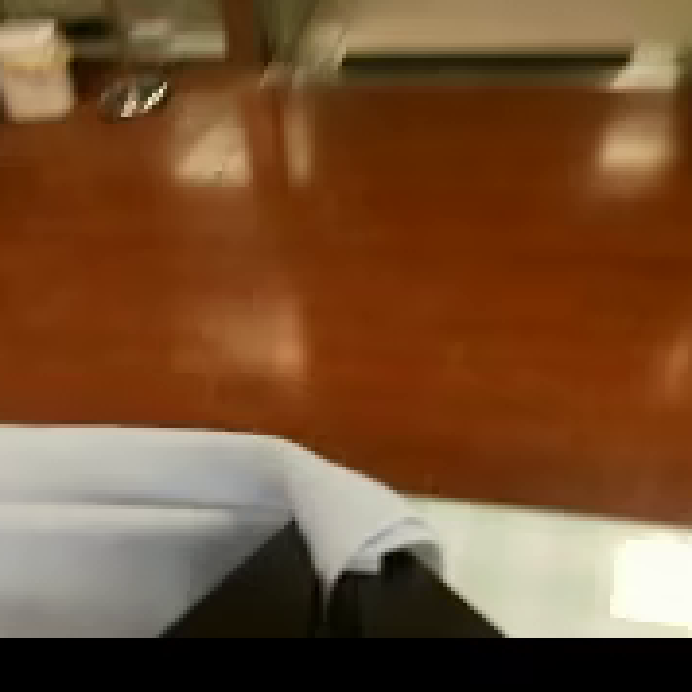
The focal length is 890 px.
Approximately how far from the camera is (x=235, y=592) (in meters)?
0.146

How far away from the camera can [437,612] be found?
140mm

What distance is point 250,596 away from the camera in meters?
0.144

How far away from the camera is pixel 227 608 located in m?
0.139
